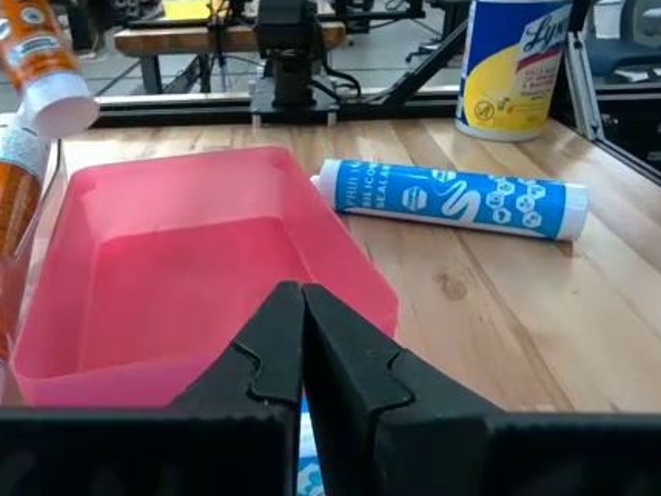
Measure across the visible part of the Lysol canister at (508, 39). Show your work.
True span ≈ 11.0 cm
Endpoints: (467, 33), (563, 48)
Span in pixels = sqrt((563 - 467)^2 + (48 - 33)^2) = 97 px
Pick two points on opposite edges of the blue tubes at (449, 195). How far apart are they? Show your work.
True span ≈ 4.9 cm
Endpoints: (445, 225), (453, 170)
Span in pixels = sqrt((453 - 445)^2 + (225 - 170)^2) = 56 px
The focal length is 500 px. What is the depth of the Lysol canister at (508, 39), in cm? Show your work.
Distance = focal length * true span / span in pixels = 500 * 11.0 / 97 = 56.7 cm
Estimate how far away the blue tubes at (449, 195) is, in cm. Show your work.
Distance = focal length * true span / span in pixels = 500 * 4.9 / 56 = 43.8 cm
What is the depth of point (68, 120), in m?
0.340
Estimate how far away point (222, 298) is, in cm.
37.2
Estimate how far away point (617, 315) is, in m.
0.339
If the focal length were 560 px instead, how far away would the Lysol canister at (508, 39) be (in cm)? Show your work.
Distance = focal length * true span / span in pixels = 560 * 11.0 / 97 = 63.5 cm
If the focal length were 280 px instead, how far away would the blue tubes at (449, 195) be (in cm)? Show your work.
Distance = focal length * true span / span in pixels = 280 * 4.9 / 56 = 24.5 cm
